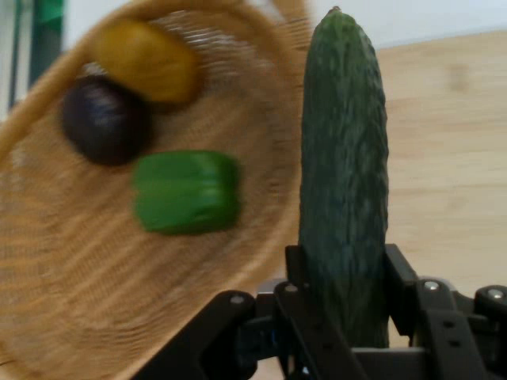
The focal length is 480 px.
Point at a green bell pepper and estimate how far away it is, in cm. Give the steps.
Position in the image: (185, 192)
Edges: (136, 194), (239, 191)
Span in the image = √((239 - 136)² + (194 - 191)²) = 103 px
Real span ≈ 8.1 cm
Distance from the camera = focal length · real span / span in the image = 480 · 8.1 / 103 = 37.7 cm
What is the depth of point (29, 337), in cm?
43.4
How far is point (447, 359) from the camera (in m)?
0.10
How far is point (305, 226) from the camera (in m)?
0.17
